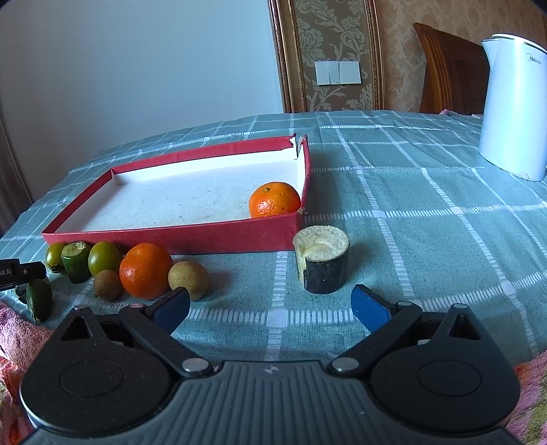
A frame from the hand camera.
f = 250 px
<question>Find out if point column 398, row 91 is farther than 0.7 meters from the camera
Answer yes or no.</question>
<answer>yes</answer>
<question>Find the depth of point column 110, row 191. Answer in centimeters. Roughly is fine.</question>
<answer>about 36 centimeters</answer>
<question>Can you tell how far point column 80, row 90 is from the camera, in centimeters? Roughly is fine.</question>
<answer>about 66 centimeters</answer>
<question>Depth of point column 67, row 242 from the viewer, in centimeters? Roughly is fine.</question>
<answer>about 21 centimeters</answer>
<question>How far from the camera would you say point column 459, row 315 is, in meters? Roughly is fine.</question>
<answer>about 0.07 meters</answer>
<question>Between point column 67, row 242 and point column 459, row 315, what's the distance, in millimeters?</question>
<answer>about 320 millimeters</answer>
